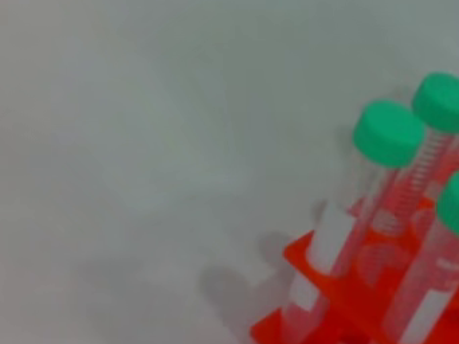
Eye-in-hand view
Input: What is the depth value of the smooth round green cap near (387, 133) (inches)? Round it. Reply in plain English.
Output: The smooth round green cap near (387, 133) sits about 9 in away.
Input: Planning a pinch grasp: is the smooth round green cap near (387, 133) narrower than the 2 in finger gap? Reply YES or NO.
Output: YES
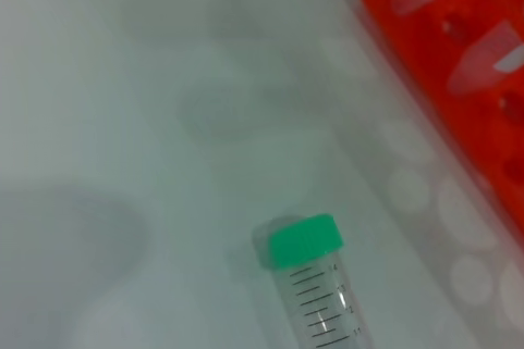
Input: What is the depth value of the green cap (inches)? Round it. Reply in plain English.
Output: The green cap sits about 7 in away.
